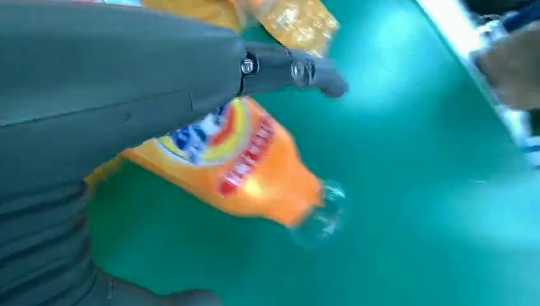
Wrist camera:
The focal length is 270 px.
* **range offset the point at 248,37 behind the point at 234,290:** 8 centimeters
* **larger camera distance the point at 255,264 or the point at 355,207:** the point at 355,207
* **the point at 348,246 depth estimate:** 28 centimeters
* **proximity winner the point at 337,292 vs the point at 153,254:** the point at 153,254
